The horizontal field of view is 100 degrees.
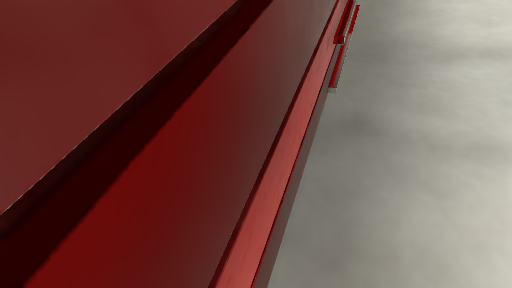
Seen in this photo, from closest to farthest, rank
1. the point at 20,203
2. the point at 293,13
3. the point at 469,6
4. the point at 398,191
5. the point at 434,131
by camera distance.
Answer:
the point at 20,203 < the point at 293,13 < the point at 398,191 < the point at 434,131 < the point at 469,6

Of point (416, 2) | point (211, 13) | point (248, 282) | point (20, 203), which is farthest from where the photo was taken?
point (416, 2)

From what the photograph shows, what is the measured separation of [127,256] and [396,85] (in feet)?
4.076

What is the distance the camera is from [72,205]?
0.082 metres

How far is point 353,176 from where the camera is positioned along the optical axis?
0.777 m

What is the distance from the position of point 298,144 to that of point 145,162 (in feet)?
1.280

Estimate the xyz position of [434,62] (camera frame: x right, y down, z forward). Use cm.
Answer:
(91.4, -41.7, 111.0)

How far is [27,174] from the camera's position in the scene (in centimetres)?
6.1

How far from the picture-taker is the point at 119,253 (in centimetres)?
9.5

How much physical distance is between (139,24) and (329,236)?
28.32 inches

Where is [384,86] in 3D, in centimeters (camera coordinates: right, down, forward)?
(62.4, -27.9, 105.2)

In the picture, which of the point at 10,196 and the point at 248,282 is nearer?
the point at 10,196

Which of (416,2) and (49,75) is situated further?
(416,2)

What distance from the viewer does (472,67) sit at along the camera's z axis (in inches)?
41.09

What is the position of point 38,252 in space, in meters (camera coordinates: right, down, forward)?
(-0.072, 0.036, 0.072)

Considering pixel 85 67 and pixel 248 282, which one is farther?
pixel 248 282

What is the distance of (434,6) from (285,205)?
6.171ft

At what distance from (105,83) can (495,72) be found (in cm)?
151.2

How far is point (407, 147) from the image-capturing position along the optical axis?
2.687 ft

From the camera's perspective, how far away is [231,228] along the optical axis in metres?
0.210

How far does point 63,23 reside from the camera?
2.43 inches

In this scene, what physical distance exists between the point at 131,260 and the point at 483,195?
957 millimetres

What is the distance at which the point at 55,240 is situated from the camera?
7.4 cm
